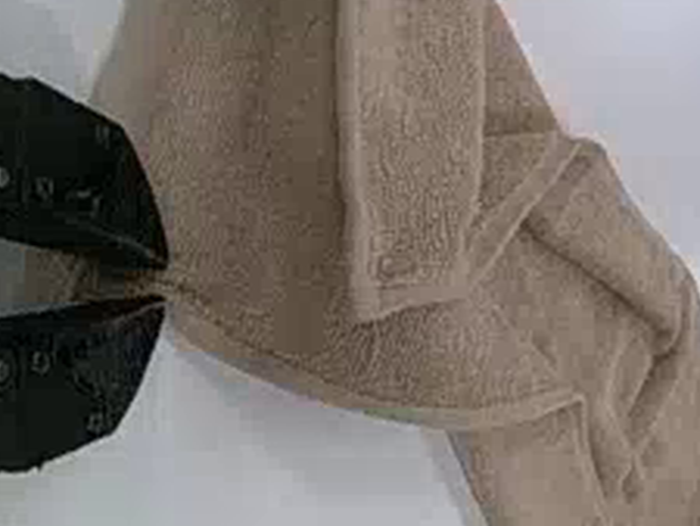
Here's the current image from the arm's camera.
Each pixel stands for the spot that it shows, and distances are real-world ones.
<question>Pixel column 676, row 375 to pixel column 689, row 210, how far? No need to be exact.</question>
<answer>Roughly 12cm</answer>
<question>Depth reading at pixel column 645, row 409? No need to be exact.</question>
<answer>Roughly 43cm</answer>
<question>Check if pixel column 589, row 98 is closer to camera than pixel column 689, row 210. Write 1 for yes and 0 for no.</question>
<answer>1</answer>
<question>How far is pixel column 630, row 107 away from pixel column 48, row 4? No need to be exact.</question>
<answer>Roughly 33cm</answer>
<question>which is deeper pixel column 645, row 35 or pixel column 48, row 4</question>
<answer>Pixel column 645, row 35</answer>
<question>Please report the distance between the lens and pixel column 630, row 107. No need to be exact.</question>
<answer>Roughly 42cm</answer>
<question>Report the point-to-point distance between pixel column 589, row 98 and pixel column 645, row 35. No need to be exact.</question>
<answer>Roughly 7cm</answer>
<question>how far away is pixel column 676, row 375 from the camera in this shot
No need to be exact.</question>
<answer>Roughly 44cm</answer>
